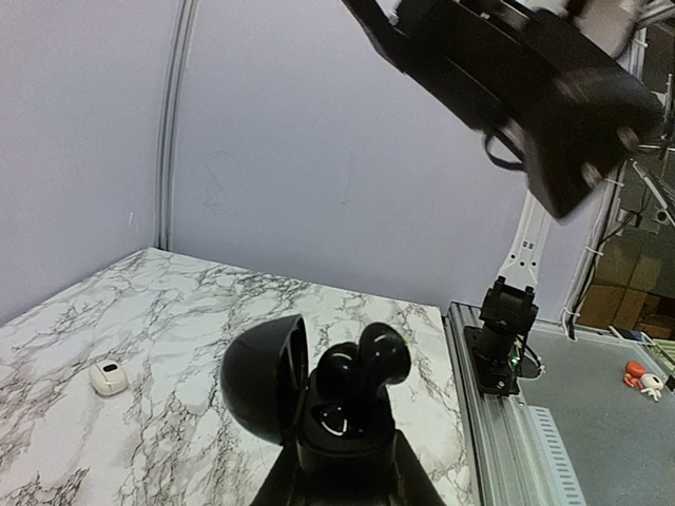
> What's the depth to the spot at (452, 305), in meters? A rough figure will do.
0.77
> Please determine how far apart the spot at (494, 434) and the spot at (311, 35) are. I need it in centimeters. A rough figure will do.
79
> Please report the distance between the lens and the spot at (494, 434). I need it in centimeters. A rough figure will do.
40
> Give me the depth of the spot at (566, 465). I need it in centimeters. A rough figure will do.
34
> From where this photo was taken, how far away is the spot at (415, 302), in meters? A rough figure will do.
0.79
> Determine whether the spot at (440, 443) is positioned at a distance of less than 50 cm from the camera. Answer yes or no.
yes
